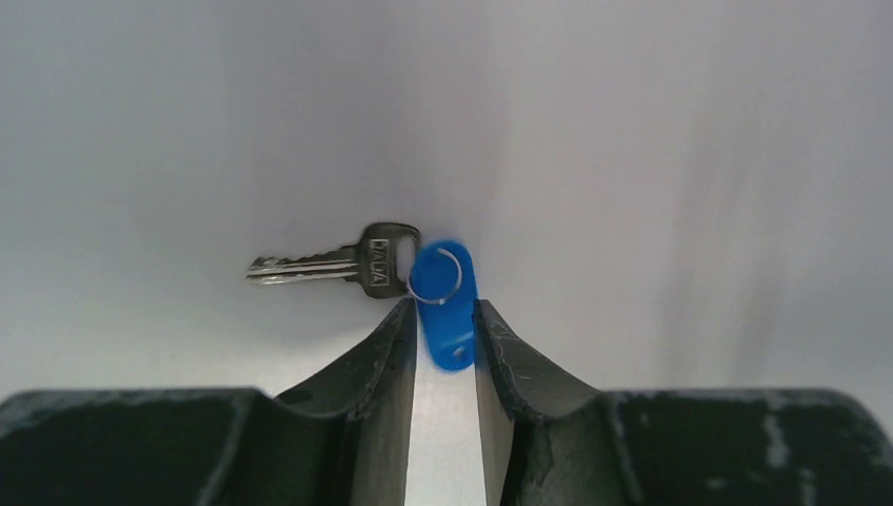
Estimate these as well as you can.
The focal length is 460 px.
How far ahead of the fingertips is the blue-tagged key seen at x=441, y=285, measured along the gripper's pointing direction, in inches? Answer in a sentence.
The remaining forward travel before the fingers are even with the blue-tagged key seen at x=441, y=285 is 0.3 in.
